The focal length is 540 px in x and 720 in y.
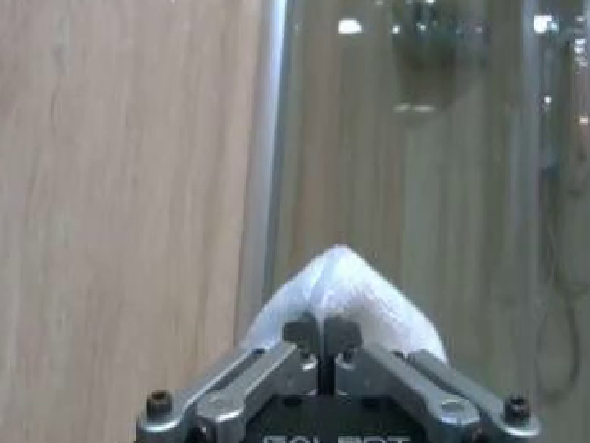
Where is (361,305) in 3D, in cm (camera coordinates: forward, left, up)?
(19.2, -2.4, -2.2)

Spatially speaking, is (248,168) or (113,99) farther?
(248,168)

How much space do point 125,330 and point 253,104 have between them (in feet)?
1.040

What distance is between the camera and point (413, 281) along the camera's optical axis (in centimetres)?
69.9

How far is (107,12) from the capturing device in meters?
0.544

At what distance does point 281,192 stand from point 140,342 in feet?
0.872

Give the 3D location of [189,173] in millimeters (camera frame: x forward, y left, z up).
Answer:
(664, 132, 47)

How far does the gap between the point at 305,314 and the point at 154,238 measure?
46.2 cm

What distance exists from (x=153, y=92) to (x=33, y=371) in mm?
252

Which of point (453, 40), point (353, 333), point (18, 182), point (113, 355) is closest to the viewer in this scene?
point (353, 333)

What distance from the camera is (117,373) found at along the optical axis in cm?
58.2

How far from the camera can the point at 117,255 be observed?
1.876 ft

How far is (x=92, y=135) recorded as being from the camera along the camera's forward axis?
21.08 inches

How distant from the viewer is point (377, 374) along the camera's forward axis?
0.144m

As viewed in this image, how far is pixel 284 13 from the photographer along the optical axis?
803mm

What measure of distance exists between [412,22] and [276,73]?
207 mm

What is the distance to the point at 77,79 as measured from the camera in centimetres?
51.6

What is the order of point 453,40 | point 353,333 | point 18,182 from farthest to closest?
point 453,40 > point 18,182 > point 353,333

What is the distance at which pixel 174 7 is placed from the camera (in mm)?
629

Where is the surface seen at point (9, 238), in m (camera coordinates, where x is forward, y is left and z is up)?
(0.465, 0.250, -0.011)

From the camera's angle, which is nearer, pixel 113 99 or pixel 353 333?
pixel 353 333

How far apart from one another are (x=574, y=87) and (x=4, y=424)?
26.36 inches

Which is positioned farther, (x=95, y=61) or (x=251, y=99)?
(x=251, y=99)
